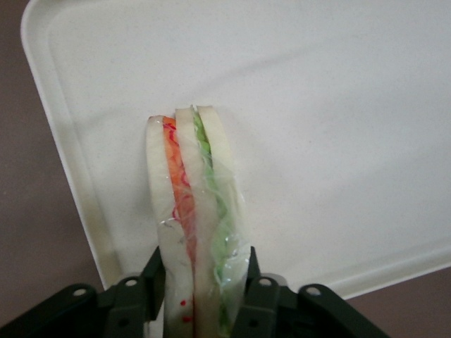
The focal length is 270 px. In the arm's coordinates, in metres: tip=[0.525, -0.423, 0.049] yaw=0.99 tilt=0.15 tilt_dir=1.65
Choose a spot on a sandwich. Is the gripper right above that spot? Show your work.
Sandwich: pixel (189, 205)
Going straight down, the gripper lands at: (207, 260)
Offset right in the picture ≈ -0.008 m
Offset up in the picture ≈ 0.040 m
Picture right, in the arm's axes = (cos(yaw), sin(yaw)) = (cos(0.99), sin(0.99)) = (0.549, 0.836)
Picture up, in the arm's axes = (-sin(yaw), cos(yaw)) = (-0.836, 0.549)
Move = offset right × picture right + offset up × picture up = -0.008 × (0.549, 0.836) + 0.040 × (-0.836, 0.549) = (-0.038, 0.015) m
Target = tip + move = (0.525, -0.423) + (-0.038, 0.015) = (0.487, -0.408) m
Distance to move = √((-0.038)² + 0.015²) = 0.041 m
Lined up (within 0.02 m)? 0.041 ≥ 0.02, so no
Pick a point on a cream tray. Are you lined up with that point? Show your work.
Cream tray: pixel (337, 141)
Going straight down, the gripper lands at: (207, 260)
Offset right in the picture ≈ 0.106 m
Offset up in the picture ≈ 0.072 m
Picture right, in the arm's axes = (cos(yaw), sin(yaw)) = (cos(0.99), sin(0.99)) = (0.549, 0.836)
Picture up, in the arm's axes = (-sin(yaw), cos(yaw)) = (-0.836, 0.549)
Move = offset right × picture right + offset up × picture up = 0.106 × (0.549, 0.836) + 0.072 × (-0.836, 0.549) = (-0.002, 0.128) m
Target = tip + move = (0.525, -0.423) + (-0.002, 0.128) = (0.523, -0.295) m
Distance to move = √((-0.002)² + 0.128²) = 0.128 m
Lined up (within 0.02 m)? 0.128 ≥ 0.02, so no
